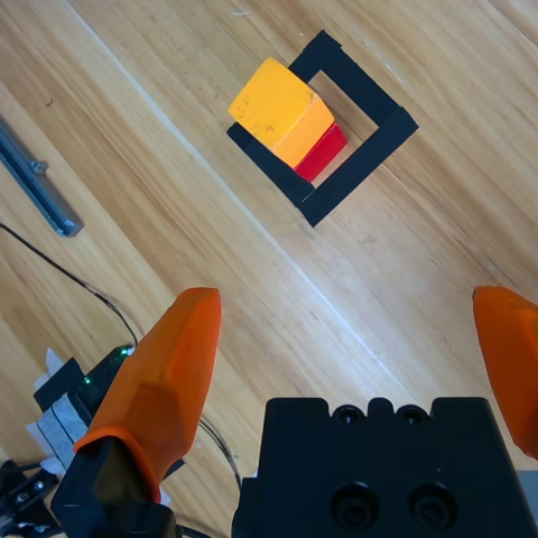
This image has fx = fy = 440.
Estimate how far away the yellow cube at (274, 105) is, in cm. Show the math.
True span ≈ 5.1 cm
Endpoints: (248, 83), (316, 141)
Apparent span = sqrt((316 - 248)^2 + (141 - 83)^2) = 89 px
Depth = focal length * true span / apparent span = 440 * 5.1 / 89 = 25.2 cm
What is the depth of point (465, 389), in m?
0.300
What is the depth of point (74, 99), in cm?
36.5
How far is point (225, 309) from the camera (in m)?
0.339
